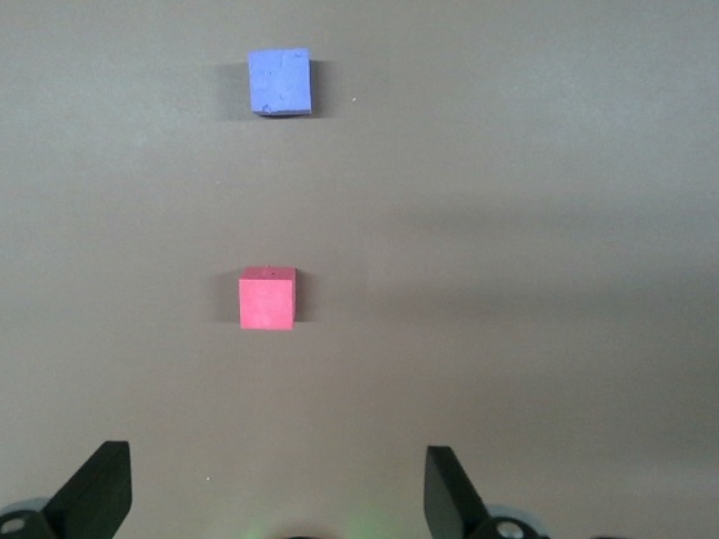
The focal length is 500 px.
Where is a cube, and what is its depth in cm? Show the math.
Location: (278, 72)
Opposite edges: (278, 49), (281, 114)
Apparent span = √((281 − 278)² + (114 − 49)²) = 65 px
Actual span ≈ 6.4 cm
Depth = focal length × actual span / apparent span = 500 × 6.4 / 65 = 49.2 cm
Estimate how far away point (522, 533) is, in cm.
10.3
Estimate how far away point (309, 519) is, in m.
0.705
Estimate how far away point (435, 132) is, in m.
0.570
